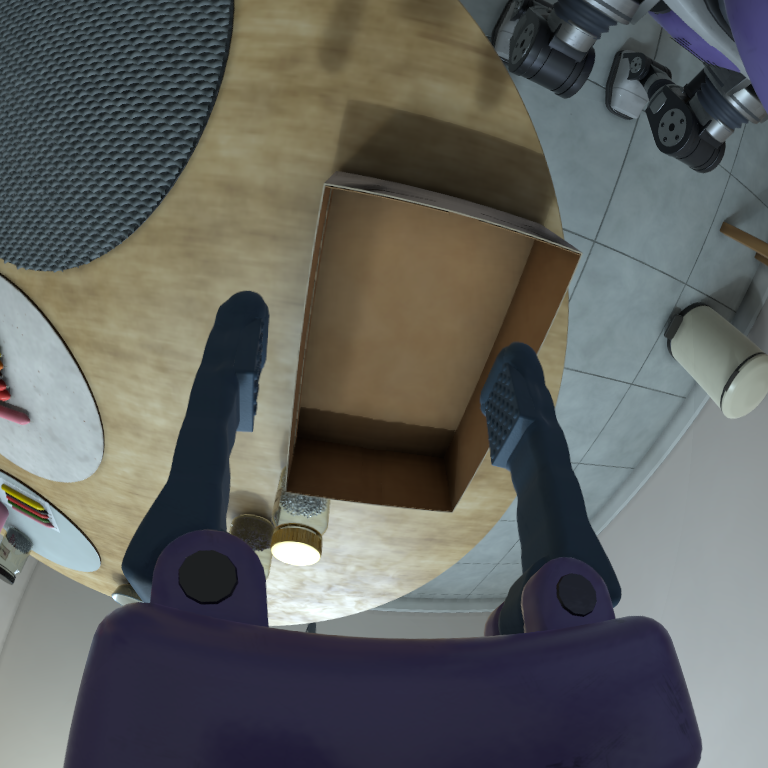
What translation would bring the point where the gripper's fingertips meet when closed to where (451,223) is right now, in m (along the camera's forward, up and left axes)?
(0.124, 0.102, -0.048)

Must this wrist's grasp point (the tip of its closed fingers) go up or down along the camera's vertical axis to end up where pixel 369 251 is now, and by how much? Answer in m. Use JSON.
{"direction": "up", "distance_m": 0.084}

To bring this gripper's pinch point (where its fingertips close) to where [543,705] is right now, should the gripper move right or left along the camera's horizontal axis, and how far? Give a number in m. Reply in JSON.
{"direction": "right", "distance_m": 0.020}

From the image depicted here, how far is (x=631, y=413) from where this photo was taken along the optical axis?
1.386 metres

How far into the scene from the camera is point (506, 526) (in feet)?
5.907

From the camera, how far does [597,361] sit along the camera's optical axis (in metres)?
1.234

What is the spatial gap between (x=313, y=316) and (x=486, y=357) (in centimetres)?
14.7

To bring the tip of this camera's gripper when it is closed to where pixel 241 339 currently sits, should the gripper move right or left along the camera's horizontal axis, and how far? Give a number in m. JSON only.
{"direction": "left", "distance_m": 0.039}

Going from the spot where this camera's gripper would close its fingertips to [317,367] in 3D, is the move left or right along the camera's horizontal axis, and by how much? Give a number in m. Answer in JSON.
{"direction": "left", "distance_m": 0.055}

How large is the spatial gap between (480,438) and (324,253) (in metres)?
0.189

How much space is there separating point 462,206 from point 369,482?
246 millimetres

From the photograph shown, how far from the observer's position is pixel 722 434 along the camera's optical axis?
1133 mm

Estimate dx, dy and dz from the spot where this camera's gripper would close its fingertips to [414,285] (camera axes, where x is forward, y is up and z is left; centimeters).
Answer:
(15.3, 6.3, -2.3)

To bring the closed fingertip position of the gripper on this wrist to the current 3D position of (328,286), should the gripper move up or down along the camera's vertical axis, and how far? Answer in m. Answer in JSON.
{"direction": "up", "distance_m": 0.062}

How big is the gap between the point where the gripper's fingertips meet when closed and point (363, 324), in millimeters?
176

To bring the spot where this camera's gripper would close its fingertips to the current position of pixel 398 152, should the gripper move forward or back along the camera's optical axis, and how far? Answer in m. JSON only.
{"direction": "forward", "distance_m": 0.095}

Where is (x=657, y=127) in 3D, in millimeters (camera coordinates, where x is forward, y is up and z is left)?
(566, 541, -577)

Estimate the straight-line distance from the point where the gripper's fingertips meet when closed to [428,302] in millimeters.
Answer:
173

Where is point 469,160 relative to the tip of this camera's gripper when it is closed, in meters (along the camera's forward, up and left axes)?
(0.098, 0.140, -0.058)

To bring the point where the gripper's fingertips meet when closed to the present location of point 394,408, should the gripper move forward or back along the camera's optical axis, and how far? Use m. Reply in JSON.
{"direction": "forward", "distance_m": 0.222}
